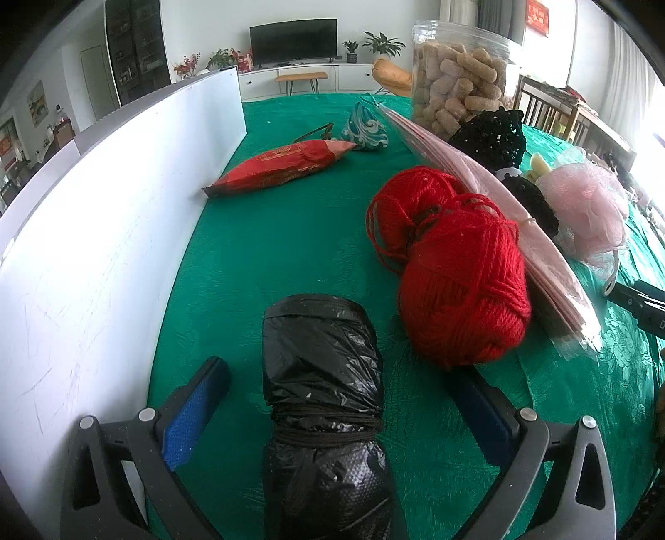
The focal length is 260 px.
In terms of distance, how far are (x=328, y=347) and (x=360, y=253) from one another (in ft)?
0.273

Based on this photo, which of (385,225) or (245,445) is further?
(385,225)

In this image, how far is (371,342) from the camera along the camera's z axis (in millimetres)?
98

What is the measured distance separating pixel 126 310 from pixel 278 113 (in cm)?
38.7

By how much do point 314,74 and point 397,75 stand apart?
90.5cm

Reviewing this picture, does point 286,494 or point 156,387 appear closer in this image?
point 286,494

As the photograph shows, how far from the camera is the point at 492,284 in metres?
0.078

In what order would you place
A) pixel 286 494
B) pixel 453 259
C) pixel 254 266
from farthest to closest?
pixel 254 266, pixel 453 259, pixel 286 494

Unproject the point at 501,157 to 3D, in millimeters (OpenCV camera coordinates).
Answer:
(132, -102, 153)

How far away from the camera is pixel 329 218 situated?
17.9 cm

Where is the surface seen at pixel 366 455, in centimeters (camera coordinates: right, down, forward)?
(1.0, 5.7, 7.2)

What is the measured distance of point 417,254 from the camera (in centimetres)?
10.4

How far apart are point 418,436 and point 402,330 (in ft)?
0.180

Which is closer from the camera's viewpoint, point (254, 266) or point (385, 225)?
point (385, 225)

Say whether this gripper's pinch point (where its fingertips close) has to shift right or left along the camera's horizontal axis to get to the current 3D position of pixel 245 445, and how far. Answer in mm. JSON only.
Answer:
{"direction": "left", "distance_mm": 41}

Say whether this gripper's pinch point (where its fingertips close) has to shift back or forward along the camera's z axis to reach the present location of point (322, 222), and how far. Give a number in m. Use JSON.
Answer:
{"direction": "forward", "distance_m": 0.047}

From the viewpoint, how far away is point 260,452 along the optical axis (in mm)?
94

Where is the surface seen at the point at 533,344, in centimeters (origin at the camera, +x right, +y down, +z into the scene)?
(11.9, 3.6, 11.7)

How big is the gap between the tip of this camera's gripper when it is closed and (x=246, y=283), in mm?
67

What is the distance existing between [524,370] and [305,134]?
320 mm

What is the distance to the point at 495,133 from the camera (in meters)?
0.149

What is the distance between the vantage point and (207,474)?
0.085 meters

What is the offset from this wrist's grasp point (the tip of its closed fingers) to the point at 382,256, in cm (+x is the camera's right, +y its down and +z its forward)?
(2.9, -5.2, 2.3)

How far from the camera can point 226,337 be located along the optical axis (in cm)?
12.8

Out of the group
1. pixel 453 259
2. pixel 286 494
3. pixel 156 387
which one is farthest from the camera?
pixel 156 387

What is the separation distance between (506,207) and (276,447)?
0.162m

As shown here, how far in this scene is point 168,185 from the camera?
0.139 metres
